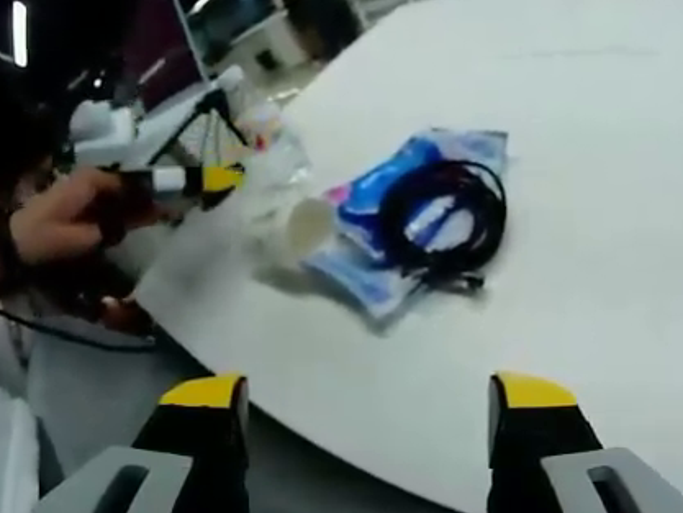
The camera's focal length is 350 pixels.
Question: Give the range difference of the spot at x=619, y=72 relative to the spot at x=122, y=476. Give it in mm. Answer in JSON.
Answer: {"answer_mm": 235}

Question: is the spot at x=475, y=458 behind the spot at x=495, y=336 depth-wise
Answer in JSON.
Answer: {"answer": false}

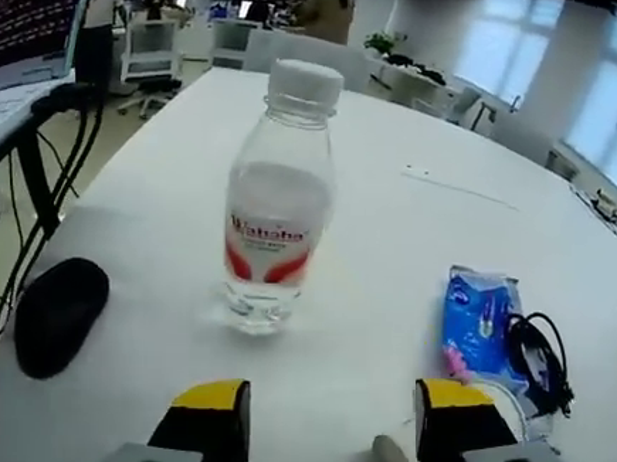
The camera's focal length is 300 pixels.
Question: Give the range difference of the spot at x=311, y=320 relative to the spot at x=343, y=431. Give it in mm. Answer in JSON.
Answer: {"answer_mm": 65}

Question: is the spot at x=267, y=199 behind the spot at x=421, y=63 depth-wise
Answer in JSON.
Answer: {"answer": false}

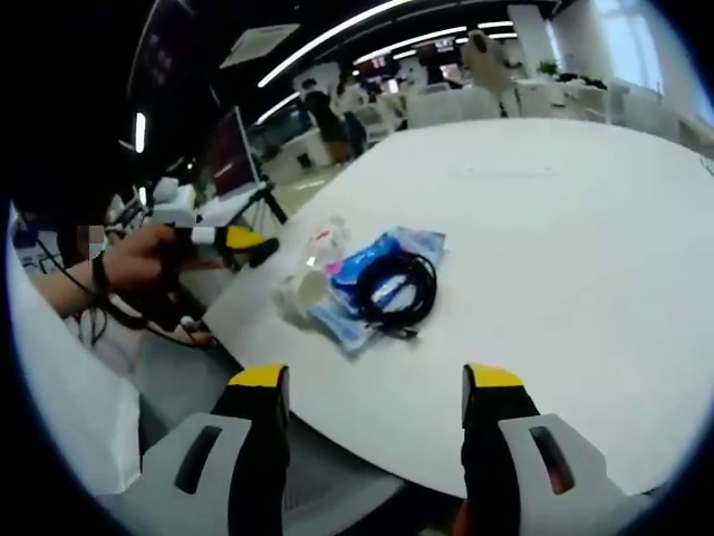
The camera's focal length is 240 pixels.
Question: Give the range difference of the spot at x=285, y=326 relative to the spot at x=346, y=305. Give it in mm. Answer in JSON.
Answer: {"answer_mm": 48}

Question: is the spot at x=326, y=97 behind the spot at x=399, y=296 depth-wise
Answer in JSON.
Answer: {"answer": true}

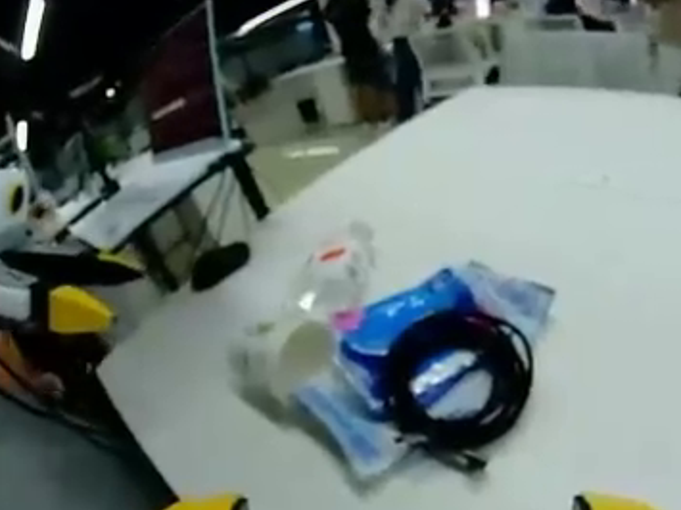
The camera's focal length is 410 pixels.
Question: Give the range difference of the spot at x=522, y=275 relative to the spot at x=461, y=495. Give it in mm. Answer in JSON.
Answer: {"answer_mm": 152}

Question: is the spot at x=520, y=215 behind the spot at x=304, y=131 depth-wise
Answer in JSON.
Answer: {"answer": false}

